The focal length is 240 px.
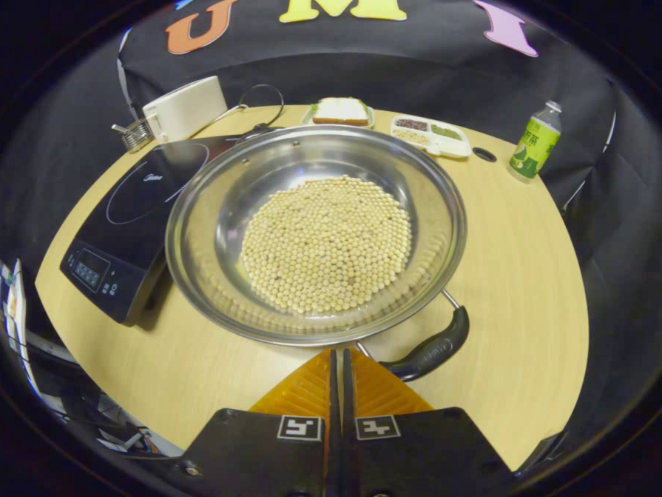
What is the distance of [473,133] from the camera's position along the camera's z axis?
0.45m

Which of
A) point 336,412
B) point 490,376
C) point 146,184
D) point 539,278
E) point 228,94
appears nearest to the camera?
point 336,412

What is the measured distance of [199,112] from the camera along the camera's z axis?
17.74 inches

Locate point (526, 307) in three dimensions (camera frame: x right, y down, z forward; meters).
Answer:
(0.226, 0.074, 0.198)

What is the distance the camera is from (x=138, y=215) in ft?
0.75

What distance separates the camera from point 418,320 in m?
0.20

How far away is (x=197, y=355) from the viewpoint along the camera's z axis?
18.5 cm

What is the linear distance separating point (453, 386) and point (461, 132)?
20.80 inches

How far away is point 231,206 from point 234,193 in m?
0.02

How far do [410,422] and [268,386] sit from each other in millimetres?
156

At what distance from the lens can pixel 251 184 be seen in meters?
0.25

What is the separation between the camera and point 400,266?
20.4cm

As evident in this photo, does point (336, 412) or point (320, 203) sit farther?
point (320, 203)

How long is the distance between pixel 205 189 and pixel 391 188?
0.20m

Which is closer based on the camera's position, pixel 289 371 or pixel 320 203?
pixel 289 371

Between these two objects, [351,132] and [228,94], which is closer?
[351,132]

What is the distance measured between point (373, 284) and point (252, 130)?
430 millimetres

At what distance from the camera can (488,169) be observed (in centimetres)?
35.0

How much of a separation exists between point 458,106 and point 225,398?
2.806ft

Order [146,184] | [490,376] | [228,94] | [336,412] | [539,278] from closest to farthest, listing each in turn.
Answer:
[336,412] < [490,376] < [539,278] < [146,184] < [228,94]

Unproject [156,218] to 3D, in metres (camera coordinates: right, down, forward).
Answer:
(-0.209, -0.044, 0.227)

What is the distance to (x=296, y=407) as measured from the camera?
7.7cm

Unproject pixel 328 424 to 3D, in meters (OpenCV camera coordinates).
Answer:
(-0.001, 0.074, 0.066)
